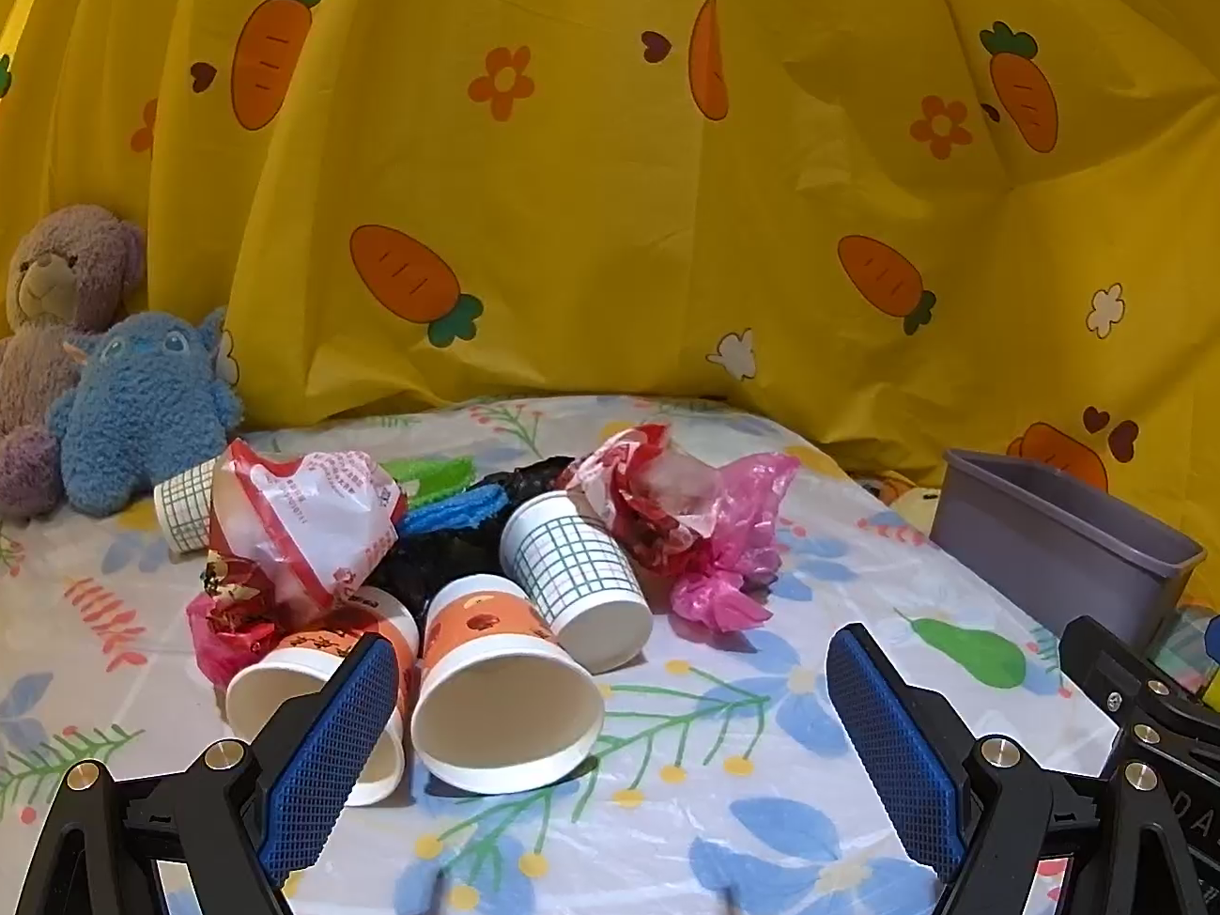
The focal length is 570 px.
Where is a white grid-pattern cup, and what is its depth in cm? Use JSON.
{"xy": [560, 553], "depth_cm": 27.1}
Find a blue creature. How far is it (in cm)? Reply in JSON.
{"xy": [147, 410], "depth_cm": 35.7}
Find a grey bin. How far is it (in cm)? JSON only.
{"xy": [1066, 550], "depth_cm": 29.5}
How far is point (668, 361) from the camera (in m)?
0.570
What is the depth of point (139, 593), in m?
0.270
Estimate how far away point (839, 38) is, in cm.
46.4
